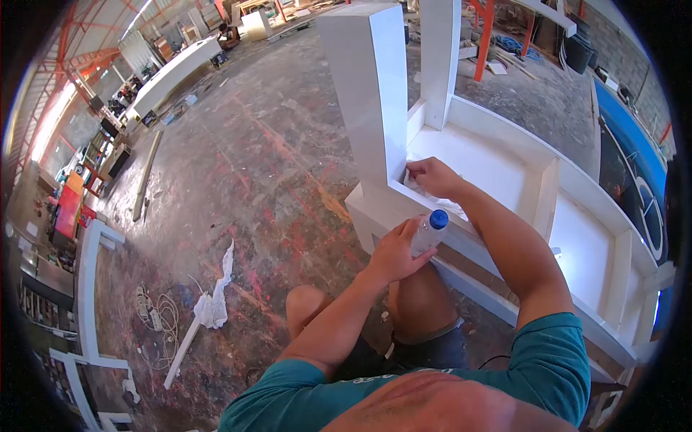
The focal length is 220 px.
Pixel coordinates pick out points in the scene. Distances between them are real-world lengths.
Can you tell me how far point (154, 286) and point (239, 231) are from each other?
0.914 meters

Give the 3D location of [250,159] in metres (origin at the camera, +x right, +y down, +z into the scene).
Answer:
(-0.656, -0.358, 1.445)

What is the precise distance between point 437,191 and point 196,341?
4.509ft

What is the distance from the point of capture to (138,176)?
189.7 cm

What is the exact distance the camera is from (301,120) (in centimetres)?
151.4

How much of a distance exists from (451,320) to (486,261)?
0.510 ft

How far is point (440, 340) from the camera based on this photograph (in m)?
0.415

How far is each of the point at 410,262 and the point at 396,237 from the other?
5.7cm

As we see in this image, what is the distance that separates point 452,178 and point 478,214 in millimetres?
86

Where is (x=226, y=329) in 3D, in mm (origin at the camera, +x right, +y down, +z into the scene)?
(-620, 627, 926)

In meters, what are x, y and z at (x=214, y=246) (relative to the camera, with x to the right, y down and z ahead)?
(-0.790, 0.224, 1.182)

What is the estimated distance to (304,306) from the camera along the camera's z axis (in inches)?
17.71

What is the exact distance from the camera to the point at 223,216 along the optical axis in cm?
126.1

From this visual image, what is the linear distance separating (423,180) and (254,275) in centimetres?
96.2

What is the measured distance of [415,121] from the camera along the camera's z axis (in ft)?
1.977

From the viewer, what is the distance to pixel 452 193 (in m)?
0.388

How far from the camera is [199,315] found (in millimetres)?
949

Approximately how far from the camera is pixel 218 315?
0.952 metres
